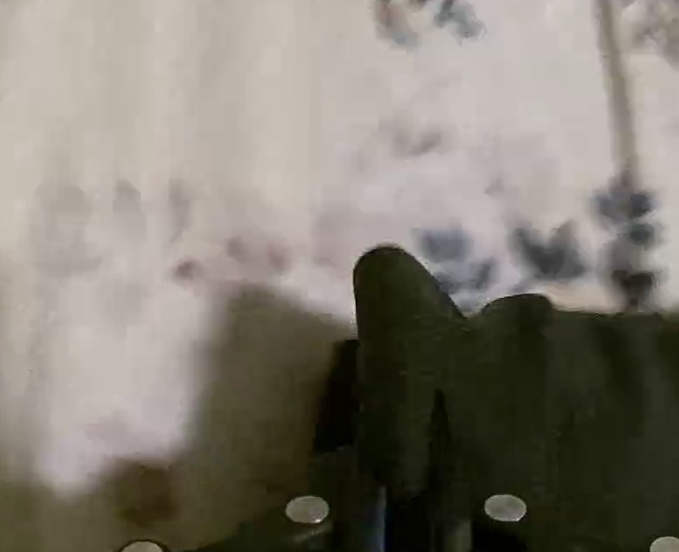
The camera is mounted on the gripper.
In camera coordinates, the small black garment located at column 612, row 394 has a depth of 17.2 cm.
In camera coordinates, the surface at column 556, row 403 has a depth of 16.1 cm.
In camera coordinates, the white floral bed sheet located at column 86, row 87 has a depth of 14.3 cm.
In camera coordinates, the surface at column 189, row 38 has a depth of 16.3 cm.
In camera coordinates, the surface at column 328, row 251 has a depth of 16.4 cm.
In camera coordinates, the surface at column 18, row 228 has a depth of 12.5 cm.
